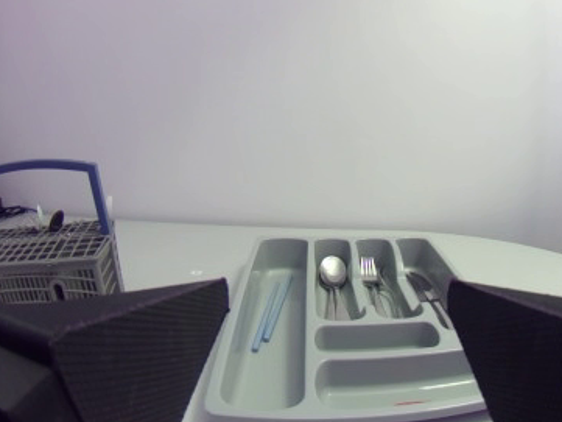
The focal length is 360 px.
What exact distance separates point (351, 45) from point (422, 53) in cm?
16.0

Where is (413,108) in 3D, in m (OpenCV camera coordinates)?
(0.285, -0.226, 0.713)

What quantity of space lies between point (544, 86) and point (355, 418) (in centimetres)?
83.5

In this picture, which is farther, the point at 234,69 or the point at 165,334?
the point at 234,69

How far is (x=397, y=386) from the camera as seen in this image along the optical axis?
0.971ft

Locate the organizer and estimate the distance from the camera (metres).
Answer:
(343,386), 0.301 metres

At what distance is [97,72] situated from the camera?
80.4cm

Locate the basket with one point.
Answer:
(31,260)

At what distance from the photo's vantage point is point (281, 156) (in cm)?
78.9

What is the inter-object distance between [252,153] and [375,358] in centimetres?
58.6

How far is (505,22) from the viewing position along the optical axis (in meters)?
0.616

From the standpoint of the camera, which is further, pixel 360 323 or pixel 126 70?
pixel 126 70

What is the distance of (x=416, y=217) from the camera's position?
77.6 centimetres

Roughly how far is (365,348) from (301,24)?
66.1cm

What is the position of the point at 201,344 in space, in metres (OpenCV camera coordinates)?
(-0.022, 0.035, 0.087)

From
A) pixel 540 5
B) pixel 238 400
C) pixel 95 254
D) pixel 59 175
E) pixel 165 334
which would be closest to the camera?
pixel 165 334

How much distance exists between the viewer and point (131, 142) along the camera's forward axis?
83.9 centimetres

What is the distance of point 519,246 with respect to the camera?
0.620 metres

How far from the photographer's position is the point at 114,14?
75.7 cm
